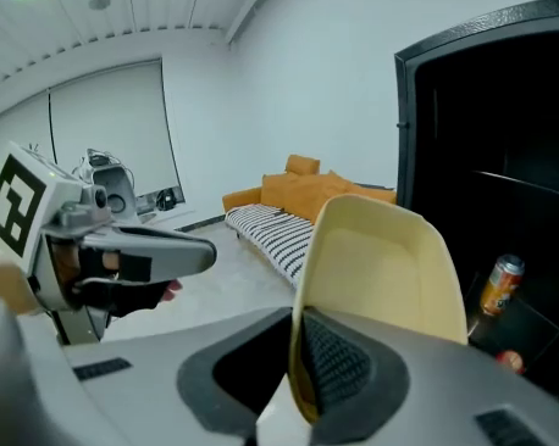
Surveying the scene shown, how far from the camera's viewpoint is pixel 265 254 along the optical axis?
1129 millimetres

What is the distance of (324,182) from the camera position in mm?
1179

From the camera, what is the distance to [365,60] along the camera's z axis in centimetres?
78.5

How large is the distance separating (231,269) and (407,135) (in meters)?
1.59

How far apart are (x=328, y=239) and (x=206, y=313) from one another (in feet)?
4.18

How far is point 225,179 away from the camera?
2.66m

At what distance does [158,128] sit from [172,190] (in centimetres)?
91.3

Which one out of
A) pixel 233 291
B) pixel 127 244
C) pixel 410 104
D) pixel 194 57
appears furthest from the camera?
pixel 194 57

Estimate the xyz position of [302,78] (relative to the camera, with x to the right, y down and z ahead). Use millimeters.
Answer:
(168, -1187, 1268)

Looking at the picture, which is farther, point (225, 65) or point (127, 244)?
point (225, 65)

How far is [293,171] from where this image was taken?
156.3cm

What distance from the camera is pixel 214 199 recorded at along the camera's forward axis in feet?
8.76

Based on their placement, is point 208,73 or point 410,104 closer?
point 410,104

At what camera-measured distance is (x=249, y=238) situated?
4.435 feet

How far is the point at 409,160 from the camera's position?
0.711ft

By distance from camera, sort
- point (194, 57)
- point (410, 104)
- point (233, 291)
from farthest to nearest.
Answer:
point (194, 57), point (233, 291), point (410, 104)

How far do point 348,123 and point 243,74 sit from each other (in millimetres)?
1969

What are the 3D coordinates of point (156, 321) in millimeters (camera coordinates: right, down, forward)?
(-873, 693, 1106)

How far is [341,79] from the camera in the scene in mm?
975

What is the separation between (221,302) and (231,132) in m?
2.29

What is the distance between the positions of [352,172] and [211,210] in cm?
216.1

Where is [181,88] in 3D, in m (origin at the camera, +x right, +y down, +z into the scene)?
(-1.389, -1.840, 2.060)

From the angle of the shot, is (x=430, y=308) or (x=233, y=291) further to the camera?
(x=233, y=291)
